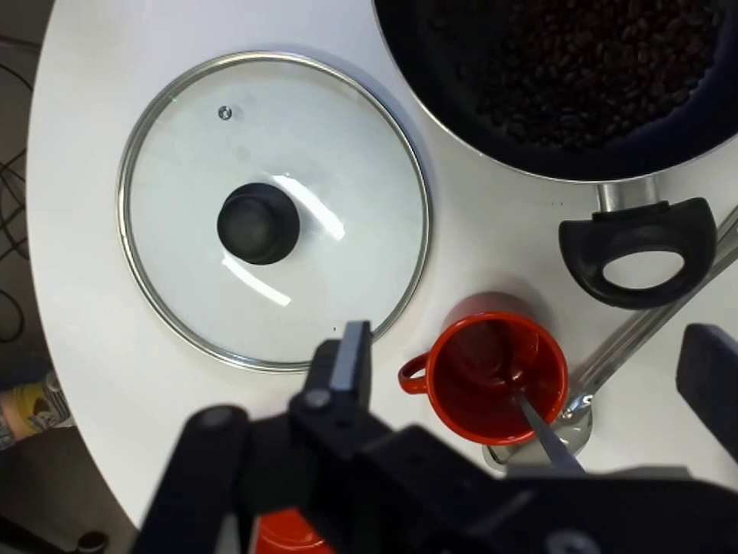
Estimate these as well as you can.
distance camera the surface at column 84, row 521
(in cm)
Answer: About 141.4 centimeters from the camera.
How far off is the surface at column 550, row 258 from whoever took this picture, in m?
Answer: Close to 0.425 meters.
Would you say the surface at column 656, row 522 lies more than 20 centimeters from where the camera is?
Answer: nope
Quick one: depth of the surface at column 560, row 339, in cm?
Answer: 43.6 centimeters or so.
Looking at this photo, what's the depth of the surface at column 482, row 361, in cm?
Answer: 44.3 centimeters or so.
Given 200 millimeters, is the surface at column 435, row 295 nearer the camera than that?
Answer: nope
